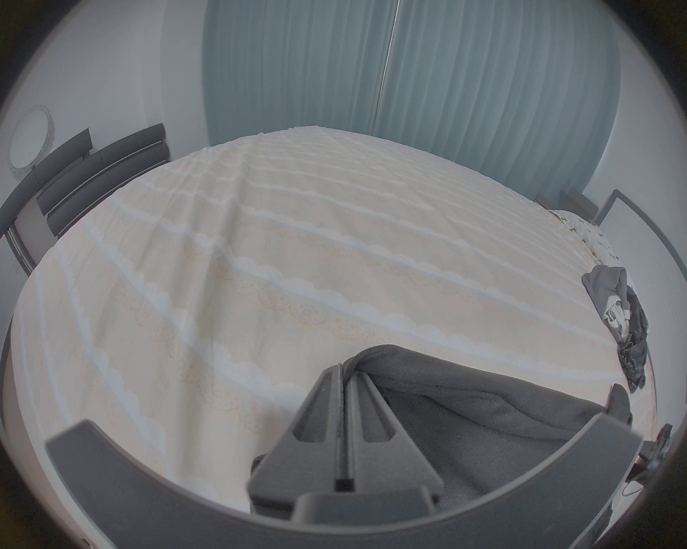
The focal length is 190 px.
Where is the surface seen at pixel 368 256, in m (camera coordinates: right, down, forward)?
(0.025, -0.018, 0.181)

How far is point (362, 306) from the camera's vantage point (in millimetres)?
140

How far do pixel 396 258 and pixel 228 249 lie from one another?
6.39 inches

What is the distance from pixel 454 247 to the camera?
213 mm

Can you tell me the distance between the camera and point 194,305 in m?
0.111

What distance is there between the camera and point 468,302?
0.507ft

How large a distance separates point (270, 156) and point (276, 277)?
1.235 ft

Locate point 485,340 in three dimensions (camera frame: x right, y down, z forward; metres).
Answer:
(0.122, 0.057, 0.128)

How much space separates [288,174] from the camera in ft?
0.969

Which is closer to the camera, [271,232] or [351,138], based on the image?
[271,232]

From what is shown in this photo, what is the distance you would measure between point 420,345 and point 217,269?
0.170 m

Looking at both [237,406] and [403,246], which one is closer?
[237,406]

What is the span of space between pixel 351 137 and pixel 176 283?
867 mm

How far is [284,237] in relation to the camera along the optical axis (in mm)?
182

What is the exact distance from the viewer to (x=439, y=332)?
13.1cm

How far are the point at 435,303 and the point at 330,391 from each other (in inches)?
4.74

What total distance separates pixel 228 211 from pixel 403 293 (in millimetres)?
211

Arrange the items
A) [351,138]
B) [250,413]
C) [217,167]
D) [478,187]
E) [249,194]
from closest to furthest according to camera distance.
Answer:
[250,413], [249,194], [217,167], [478,187], [351,138]

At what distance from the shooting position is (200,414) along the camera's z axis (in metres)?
0.071

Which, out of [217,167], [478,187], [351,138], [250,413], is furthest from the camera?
[351,138]

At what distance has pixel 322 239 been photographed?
0.617 feet

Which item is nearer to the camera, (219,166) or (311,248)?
(311,248)

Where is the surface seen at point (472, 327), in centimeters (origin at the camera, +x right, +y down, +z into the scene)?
(11.3, 4.6, 13.7)
